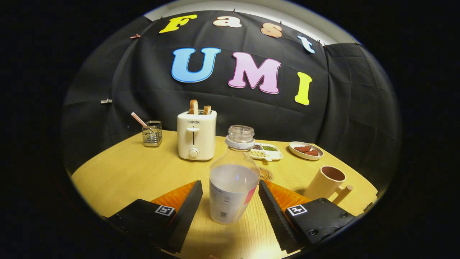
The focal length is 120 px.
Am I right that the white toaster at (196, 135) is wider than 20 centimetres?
Nope.
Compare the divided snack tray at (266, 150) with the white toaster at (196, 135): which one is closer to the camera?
The white toaster.
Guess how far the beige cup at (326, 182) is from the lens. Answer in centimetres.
16.4 centimetres.
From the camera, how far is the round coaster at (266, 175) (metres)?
0.336 metres.
